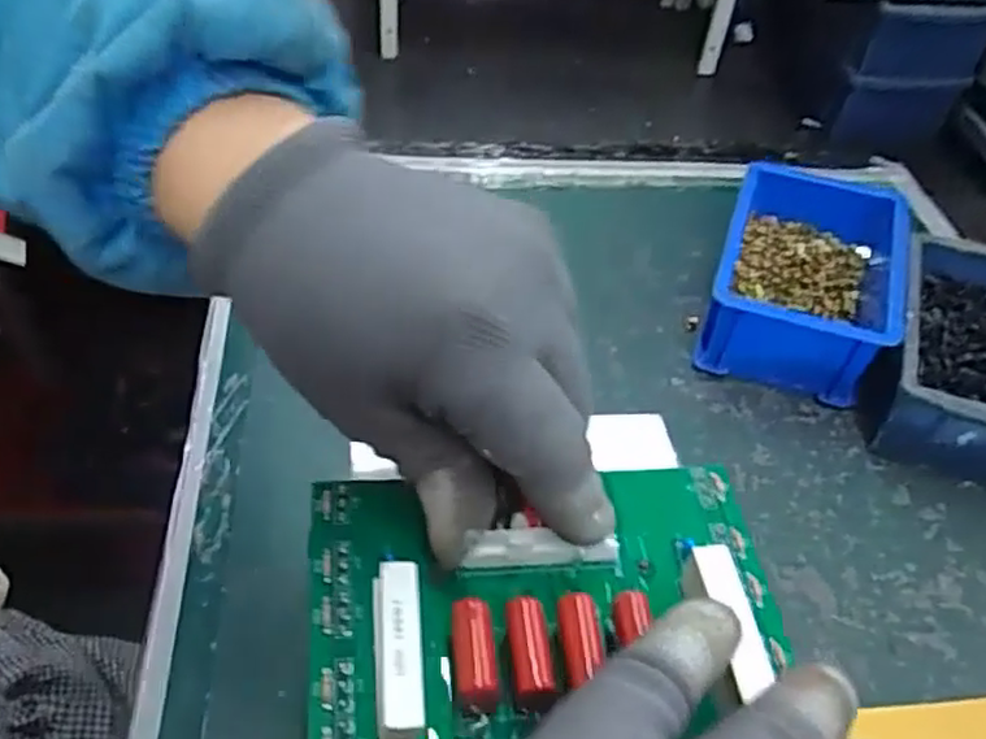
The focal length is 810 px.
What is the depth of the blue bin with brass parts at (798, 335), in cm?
48.9
